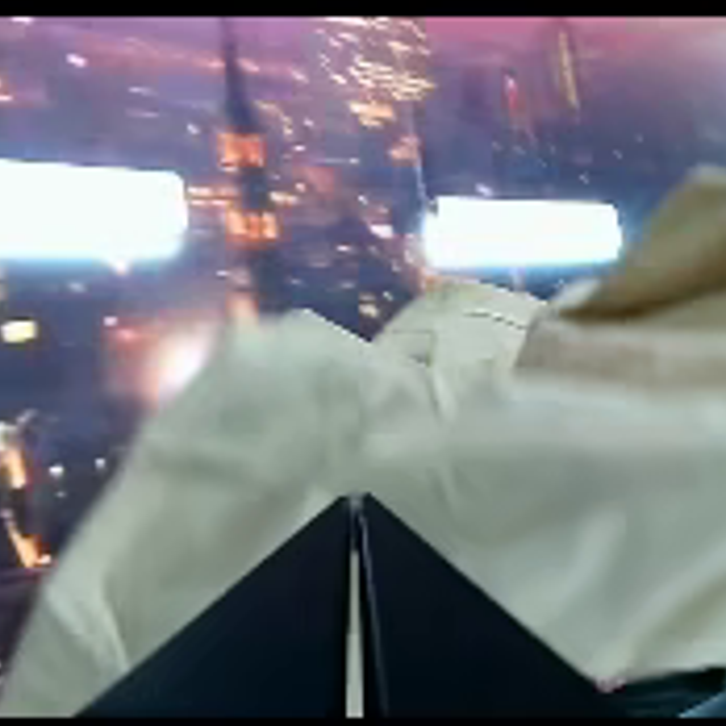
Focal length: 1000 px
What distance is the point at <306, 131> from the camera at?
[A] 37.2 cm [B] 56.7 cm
[B] 56.7 cm
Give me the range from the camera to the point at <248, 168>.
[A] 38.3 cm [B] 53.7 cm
[B] 53.7 cm
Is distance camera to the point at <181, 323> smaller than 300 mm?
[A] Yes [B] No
[B] No
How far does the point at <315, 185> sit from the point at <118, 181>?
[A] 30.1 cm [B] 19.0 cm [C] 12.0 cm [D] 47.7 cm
[C] 12.0 cm
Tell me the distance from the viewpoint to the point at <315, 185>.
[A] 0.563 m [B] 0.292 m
[A] 0.563 m
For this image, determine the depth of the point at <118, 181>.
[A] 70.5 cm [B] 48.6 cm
[B] 48.6 cm
